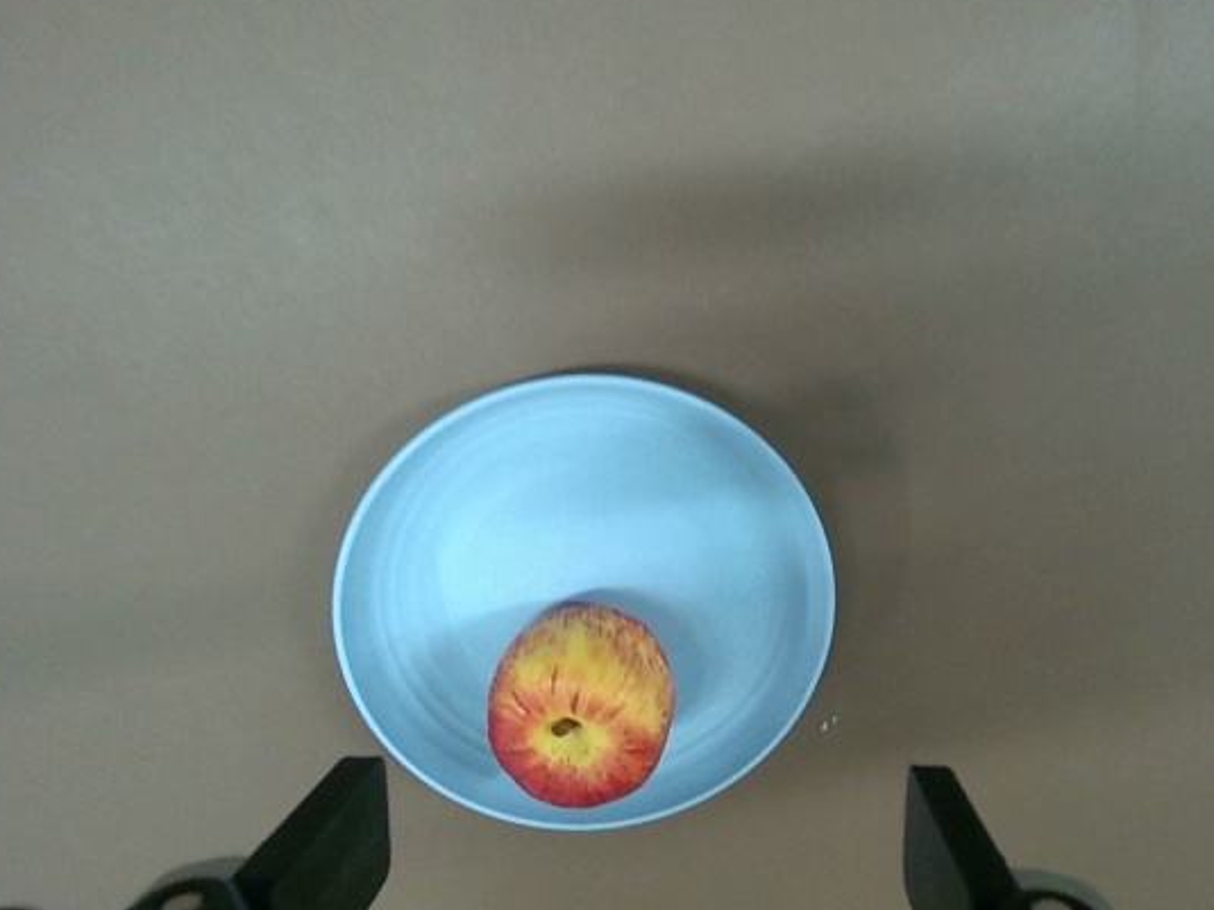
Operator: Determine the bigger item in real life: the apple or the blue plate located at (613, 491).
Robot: the blue plate
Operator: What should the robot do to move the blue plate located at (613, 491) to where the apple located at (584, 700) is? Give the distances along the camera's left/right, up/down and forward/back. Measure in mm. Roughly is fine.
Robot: 7 mm to the left, 75 mm down, 39 mm back
